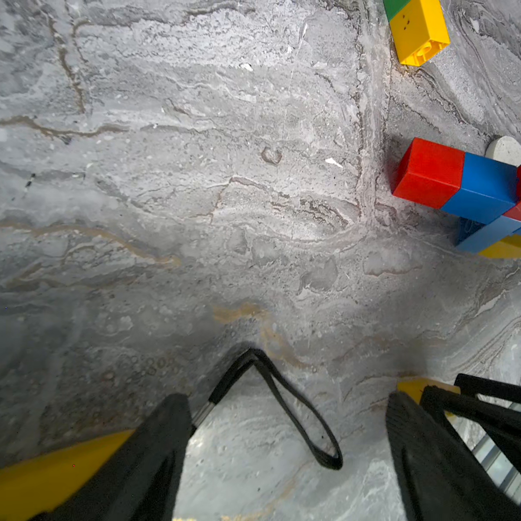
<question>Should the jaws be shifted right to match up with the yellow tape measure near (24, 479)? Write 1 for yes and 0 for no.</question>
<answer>0</answer>
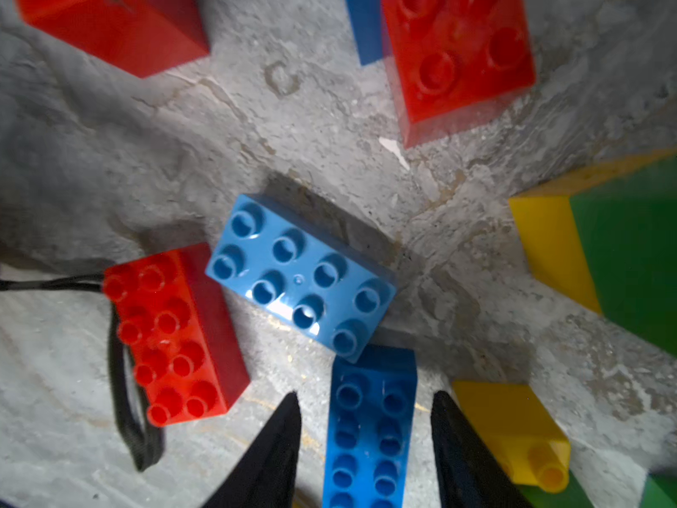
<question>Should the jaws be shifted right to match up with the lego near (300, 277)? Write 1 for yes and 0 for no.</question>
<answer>0</answer>
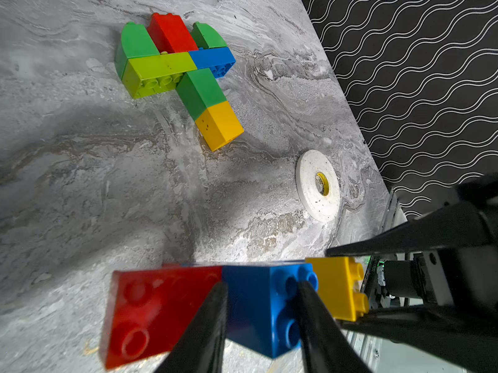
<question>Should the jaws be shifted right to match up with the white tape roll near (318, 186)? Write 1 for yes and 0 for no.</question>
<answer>1</answer>
